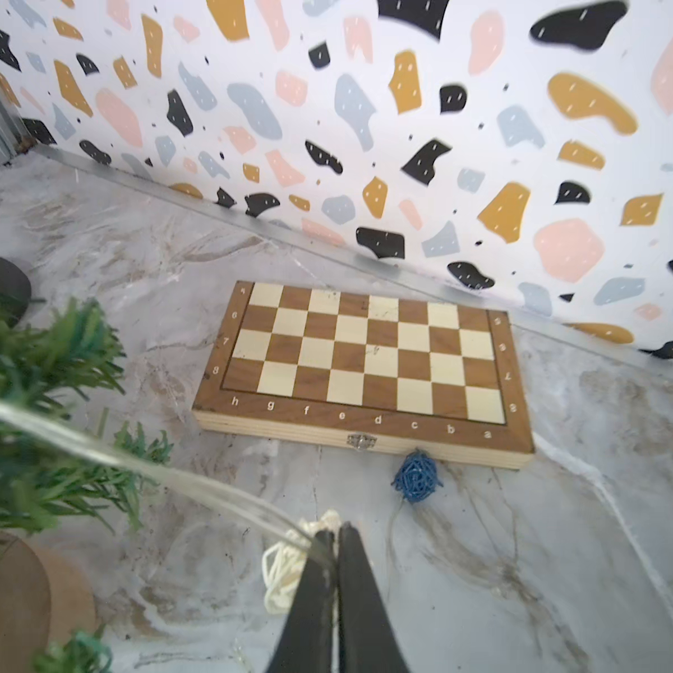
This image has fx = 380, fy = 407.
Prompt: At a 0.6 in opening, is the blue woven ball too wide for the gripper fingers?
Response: Yep.

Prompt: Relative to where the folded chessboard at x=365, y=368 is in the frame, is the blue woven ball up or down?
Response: Down.

